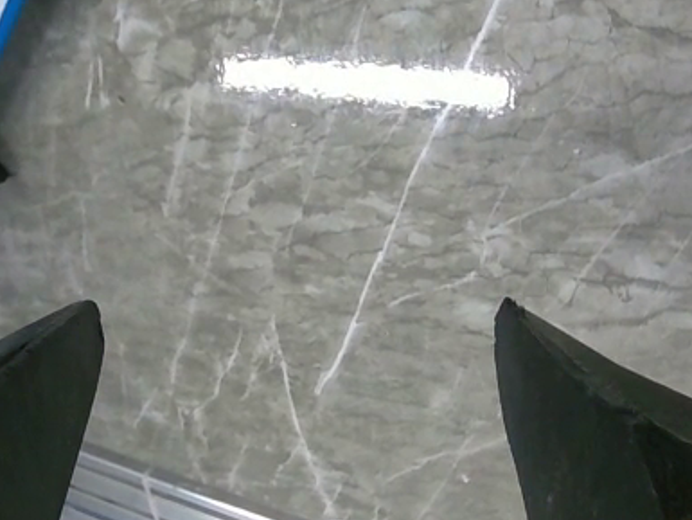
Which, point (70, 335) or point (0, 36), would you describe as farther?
point (0, 36)

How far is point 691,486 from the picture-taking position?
0.07 metres

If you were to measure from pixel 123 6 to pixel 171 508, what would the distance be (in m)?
0.34

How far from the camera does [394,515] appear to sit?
1.286 ft

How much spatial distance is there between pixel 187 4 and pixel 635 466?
0.838ft

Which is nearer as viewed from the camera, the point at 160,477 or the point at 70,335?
the point at 70,335

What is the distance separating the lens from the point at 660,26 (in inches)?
8.66

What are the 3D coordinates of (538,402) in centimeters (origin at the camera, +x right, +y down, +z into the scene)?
(3.2, 2.3, 11.9)

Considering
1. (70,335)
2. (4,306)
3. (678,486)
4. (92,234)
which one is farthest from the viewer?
(4,306)

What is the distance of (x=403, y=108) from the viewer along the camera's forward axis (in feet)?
0.88

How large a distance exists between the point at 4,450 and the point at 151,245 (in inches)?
10.48

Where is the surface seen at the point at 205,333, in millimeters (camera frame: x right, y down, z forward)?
(-76, 39, 380)

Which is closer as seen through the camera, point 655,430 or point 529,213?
point 655,430

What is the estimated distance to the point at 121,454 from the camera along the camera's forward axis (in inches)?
18.83

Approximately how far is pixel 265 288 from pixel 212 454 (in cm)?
14.4

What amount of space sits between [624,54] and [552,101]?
0.090 feet

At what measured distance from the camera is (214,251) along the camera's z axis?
0.35 m

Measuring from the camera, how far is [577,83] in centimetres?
23.8

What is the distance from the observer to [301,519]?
1.406ft

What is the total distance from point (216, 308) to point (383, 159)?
0.440 ft

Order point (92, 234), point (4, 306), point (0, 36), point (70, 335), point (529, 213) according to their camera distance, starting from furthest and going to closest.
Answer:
point (4, 306), point (92, 234), point (0, 36), point (529, 213), point (70, 335)

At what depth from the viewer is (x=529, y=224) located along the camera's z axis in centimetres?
27.2

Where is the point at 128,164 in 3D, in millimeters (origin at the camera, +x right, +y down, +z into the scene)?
(-106, -47, 340)
